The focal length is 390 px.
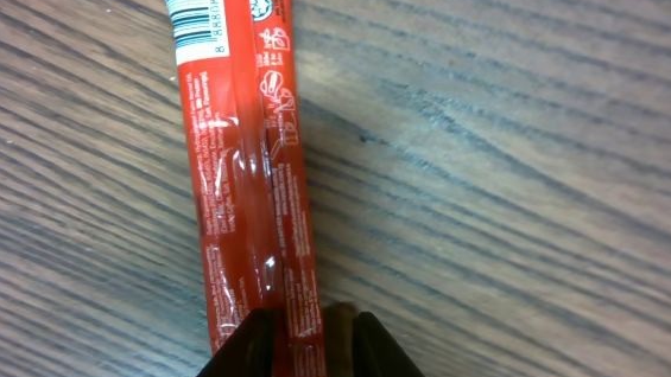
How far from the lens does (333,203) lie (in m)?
0.104

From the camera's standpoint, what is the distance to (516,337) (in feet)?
0.348

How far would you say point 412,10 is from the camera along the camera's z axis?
105 millimetres

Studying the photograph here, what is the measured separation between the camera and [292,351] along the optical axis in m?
0.099

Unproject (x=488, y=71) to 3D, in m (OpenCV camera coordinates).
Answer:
(0.041, -0.032, 0.105)

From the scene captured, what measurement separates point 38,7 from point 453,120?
0.118 meters

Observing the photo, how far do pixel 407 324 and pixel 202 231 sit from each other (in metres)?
0.060

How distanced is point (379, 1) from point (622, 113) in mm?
72

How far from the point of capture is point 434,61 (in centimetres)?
10.5

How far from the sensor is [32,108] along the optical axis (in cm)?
10.1

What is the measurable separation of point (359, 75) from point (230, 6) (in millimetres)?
37

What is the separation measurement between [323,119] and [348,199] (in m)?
0.023

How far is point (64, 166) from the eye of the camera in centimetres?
10.2

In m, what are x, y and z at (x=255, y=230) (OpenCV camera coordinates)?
(-0.020, 0.011, 0.097)

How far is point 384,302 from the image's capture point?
10.5 centimetres

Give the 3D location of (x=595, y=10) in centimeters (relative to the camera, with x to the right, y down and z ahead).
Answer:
(7.0, -4.8, 10.6)

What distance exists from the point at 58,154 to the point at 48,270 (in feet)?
0.106

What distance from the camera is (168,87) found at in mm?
103
